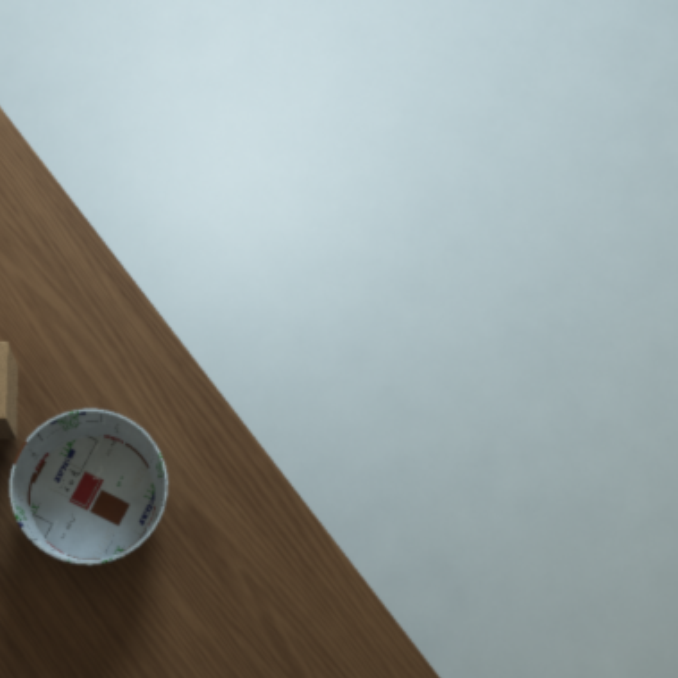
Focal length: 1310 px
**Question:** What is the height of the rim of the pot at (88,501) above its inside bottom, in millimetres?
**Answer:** 57

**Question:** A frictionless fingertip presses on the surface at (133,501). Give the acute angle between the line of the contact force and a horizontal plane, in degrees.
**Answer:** 90

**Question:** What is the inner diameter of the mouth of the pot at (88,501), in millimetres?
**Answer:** 128

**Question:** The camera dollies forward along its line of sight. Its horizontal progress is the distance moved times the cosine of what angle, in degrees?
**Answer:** 71

